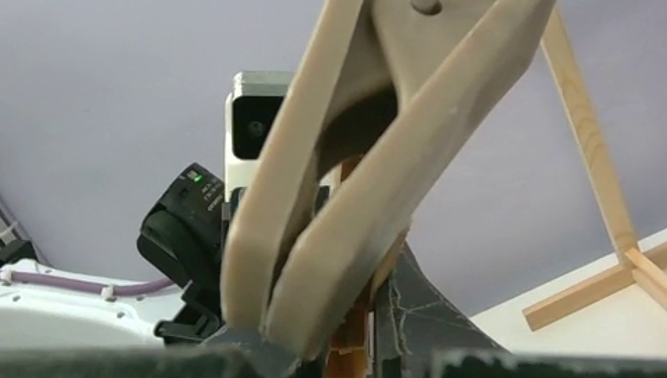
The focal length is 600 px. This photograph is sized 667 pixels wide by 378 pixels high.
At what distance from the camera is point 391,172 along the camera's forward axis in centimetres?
7.8

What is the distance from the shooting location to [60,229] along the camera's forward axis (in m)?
0.784

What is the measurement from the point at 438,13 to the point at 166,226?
0.298 meters

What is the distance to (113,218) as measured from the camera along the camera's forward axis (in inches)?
30.72

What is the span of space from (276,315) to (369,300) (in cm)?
2.1

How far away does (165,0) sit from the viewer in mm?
688

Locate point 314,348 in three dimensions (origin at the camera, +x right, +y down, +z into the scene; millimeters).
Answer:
(-2, 21, 79)

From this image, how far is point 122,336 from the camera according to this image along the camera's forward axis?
0.433 meters

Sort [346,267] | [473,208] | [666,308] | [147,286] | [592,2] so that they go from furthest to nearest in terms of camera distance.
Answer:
[473,208] > [592,2] > [666,308] > [147,286] > [346,267]

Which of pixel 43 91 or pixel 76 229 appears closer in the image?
pixel 43 91

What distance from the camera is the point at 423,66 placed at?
0.090 meters

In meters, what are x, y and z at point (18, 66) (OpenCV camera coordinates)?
(-0.367, -0.144, 0.713)

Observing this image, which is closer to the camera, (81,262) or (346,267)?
(346,267)

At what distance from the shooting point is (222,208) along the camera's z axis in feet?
1.202

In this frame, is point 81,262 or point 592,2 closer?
point 592,2

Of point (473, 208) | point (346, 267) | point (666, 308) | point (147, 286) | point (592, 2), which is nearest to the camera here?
point (346, 267)

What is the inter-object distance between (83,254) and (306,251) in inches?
31.17

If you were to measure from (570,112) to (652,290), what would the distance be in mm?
213

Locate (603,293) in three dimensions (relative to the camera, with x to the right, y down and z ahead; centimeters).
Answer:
(30.6, 11.8, 67.2)

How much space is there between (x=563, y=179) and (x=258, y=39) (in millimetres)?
424

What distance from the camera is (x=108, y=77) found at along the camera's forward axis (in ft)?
2.356

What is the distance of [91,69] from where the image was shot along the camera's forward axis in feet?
2.344
